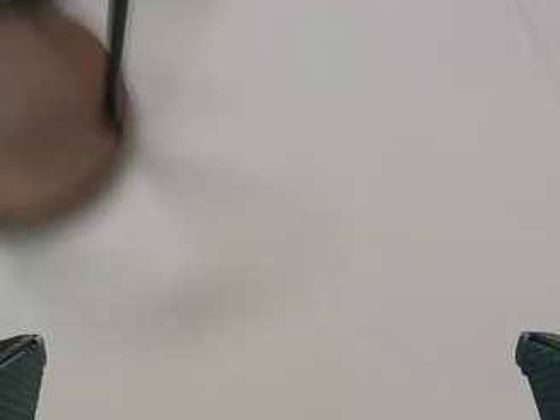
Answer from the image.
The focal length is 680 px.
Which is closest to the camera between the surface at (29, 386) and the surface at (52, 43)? The surface at (29, 386).
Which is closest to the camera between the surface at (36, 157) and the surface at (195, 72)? The surface at (36, 157).
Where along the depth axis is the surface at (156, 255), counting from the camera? About 27.0 cm.
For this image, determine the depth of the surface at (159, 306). About 26.2 cm.
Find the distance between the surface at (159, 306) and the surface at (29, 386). About 17.2 cm.
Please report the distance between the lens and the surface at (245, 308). About 27.2 cm.
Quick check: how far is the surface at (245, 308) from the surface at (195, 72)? About 10.8 cm.
